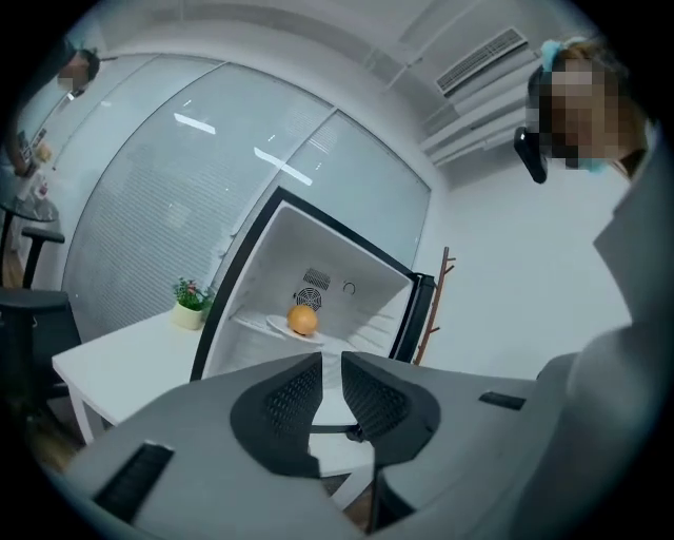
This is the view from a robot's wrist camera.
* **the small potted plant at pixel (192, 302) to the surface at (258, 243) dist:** 19.3 in.
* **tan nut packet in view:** No.
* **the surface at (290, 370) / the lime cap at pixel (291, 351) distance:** Lime cap not found.
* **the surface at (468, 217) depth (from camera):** 41.5 in.
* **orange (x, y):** (301, 317)
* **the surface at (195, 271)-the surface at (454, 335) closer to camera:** The surface at (195, 271).
